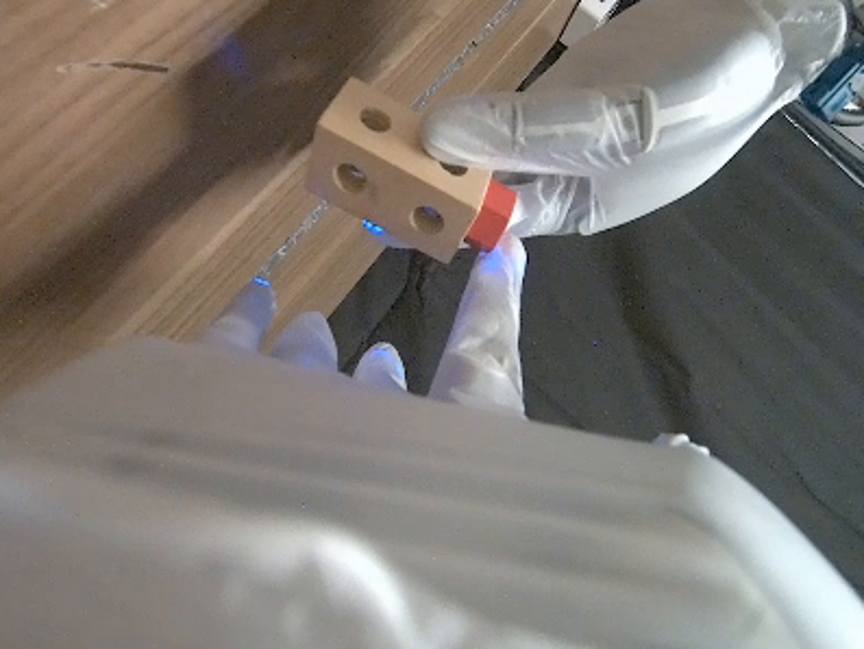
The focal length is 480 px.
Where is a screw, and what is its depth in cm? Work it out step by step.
Location: (492, 214)
Edge pixels: (479, 248), (505, 189)
Apparent size = sqrt((505 - 479)**2 + (248 - 189)**2) = 64 px
True size ~ 2.2 cm
Distance = focal length * true size / apparent size = 480 * 2.2 / 64 = 16.5 cm
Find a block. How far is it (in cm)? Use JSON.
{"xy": [371, 157], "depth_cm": 16.1}
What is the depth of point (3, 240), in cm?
15.0
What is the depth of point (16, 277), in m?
0.163
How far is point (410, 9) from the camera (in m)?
0.290
